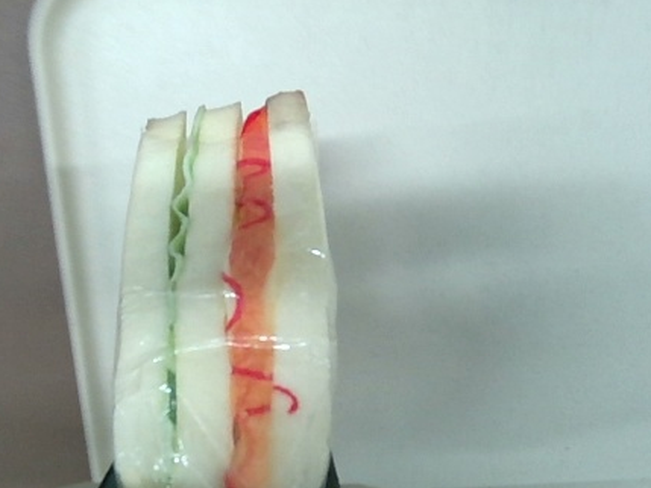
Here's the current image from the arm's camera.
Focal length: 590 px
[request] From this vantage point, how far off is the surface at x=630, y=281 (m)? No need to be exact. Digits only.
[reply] 0.28
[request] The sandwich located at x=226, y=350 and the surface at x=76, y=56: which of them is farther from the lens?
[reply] surface at x=76, y=56
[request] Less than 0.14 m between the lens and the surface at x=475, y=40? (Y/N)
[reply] N
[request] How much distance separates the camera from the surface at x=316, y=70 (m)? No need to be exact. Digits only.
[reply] 0.25
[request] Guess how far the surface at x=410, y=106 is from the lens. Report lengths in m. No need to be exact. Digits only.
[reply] 0.25
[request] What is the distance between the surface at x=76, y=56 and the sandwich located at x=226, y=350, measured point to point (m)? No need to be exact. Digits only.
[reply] 0.17
